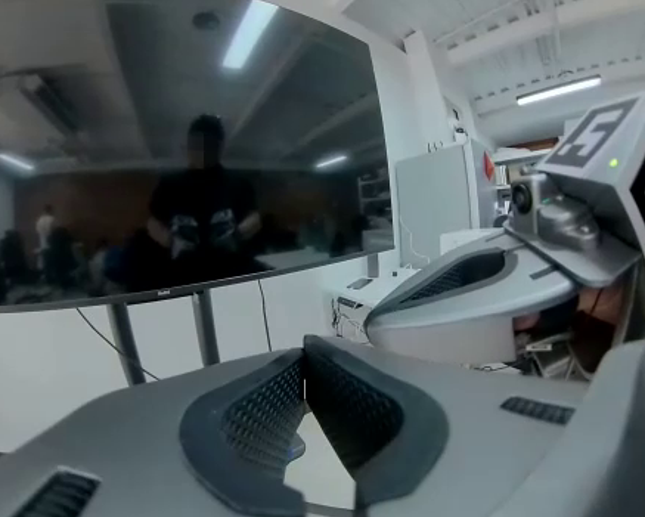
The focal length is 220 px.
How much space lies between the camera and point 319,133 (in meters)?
0.48

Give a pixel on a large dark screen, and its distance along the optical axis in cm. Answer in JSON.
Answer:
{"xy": [145, 138], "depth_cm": 28.0}

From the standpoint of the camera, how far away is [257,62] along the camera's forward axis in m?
0.37

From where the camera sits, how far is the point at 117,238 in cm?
28.1

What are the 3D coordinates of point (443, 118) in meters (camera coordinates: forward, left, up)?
(1.725, -1.171, 1.268)

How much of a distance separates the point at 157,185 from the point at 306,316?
0.95 m

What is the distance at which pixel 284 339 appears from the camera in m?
1.07

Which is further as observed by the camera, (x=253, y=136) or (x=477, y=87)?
(x=477, y=87)

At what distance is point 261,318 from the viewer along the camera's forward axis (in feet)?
3.25

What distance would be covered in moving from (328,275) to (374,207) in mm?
647

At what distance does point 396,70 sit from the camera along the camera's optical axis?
162.1 cm

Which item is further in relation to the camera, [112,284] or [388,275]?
[388,275]

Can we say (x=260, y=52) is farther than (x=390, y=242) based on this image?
No

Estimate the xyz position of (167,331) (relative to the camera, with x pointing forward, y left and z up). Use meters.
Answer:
(0.743, 0.597, -0.304)

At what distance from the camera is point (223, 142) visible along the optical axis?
0.36 m

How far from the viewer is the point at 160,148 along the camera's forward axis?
0.980ft

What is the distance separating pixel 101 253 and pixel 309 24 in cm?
75.8
